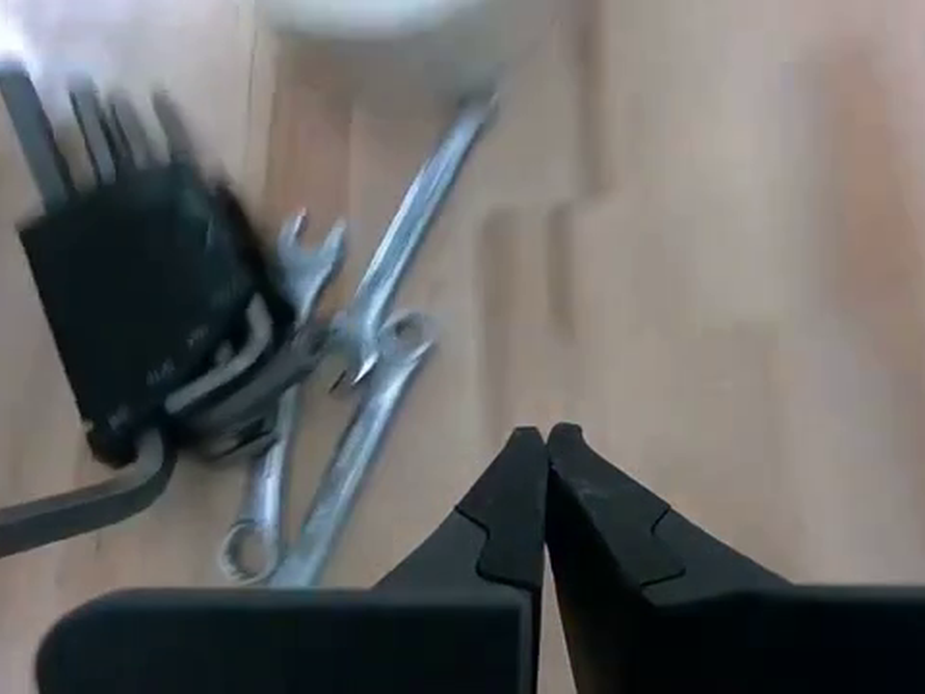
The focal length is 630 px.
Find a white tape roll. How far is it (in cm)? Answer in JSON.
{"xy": [401, 47], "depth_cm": 19.3}
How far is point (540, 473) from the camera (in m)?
0.086
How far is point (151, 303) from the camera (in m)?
0.169
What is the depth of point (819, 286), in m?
0.179
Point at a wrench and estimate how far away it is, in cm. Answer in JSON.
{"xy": [405, 336], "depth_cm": 19.2}
